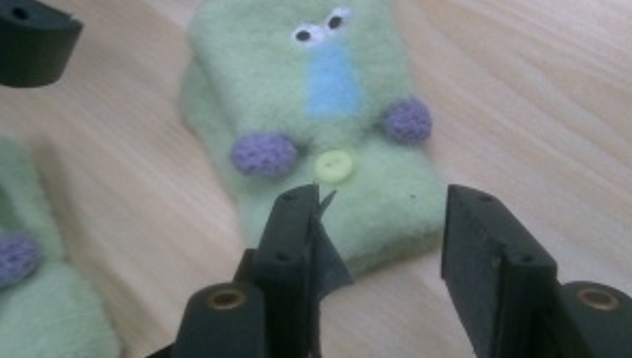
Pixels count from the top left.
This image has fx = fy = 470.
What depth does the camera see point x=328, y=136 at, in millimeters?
It's 139 mm away.

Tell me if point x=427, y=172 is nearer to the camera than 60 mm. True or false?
False

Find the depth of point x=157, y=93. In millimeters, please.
Its depth is about 177 mm.

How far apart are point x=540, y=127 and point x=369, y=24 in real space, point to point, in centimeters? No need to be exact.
It's about 7 cm.

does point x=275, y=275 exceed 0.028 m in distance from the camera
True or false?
True

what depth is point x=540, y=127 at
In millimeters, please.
Maybe 152 mm.

